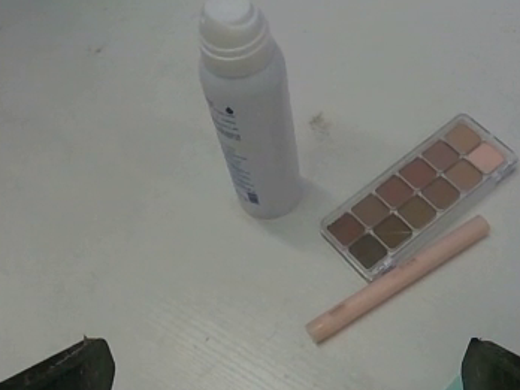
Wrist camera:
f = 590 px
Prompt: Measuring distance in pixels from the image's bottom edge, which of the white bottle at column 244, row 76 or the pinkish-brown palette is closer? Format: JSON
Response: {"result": "the pinkish-brown palette"}

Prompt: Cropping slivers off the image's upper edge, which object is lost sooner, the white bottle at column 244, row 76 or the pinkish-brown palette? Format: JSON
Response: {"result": "the white bottle"}

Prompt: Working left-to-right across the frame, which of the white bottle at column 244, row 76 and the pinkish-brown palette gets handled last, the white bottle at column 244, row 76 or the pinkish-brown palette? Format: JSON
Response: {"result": "the pinkish-brown palette"}

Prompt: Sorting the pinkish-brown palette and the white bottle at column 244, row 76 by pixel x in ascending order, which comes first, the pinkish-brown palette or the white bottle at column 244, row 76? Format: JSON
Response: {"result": "the white bottle"}

